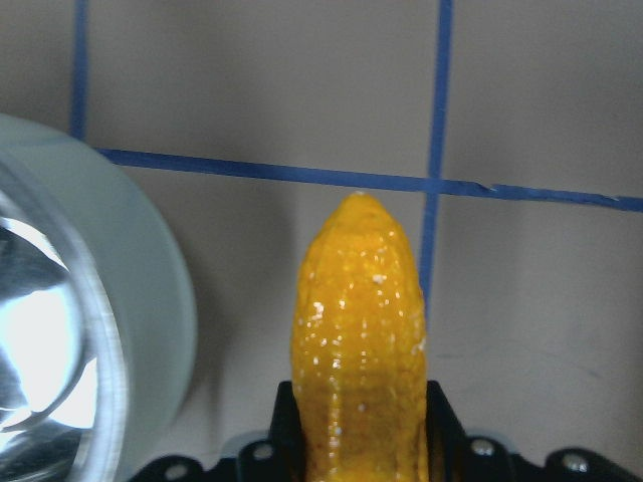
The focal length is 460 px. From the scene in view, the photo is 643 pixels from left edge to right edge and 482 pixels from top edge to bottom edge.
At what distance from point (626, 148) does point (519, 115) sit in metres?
0.08

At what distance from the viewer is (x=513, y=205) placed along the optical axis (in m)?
0.33

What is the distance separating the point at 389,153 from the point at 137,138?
175 millimetres

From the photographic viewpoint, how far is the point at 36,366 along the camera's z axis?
278mm

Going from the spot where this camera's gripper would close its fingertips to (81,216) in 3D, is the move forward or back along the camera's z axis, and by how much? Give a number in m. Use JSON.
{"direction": "forward", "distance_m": 0.046}

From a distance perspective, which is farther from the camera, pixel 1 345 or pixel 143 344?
pixel 1 345

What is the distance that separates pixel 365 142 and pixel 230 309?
151 mm

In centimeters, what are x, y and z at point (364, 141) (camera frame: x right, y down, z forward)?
(2.6, -6.8, 32.4)

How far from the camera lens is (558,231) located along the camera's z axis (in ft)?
1.09

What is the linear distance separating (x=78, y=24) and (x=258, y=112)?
0.14 metres

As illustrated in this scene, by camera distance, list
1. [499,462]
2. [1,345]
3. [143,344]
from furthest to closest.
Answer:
[1,345] → [143,344] → [499,462]

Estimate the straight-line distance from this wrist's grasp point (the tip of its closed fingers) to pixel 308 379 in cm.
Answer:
3.2

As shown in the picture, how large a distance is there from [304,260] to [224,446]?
23.6 centimetres

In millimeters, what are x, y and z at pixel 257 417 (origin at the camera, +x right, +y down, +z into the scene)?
(-50, 128, 332)

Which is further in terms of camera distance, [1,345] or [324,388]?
[1,345]

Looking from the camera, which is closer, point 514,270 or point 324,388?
point 324,388

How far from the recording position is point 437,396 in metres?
0.14

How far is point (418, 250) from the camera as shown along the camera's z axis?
33.0 cm

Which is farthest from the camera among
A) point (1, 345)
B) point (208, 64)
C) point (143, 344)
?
point (208, 64)

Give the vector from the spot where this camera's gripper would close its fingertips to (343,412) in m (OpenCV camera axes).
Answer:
(-0.006, -0.010, -0.026)

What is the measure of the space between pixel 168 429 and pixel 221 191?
0.17 m

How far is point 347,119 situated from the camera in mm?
323

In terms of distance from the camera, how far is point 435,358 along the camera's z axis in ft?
1.10

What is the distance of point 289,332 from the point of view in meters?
0.33

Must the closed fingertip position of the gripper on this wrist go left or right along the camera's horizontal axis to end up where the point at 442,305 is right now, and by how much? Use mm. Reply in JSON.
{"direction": "right", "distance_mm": 72}

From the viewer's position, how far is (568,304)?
33.6 centimetres

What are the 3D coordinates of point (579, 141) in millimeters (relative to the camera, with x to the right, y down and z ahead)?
(179, -69, 329)
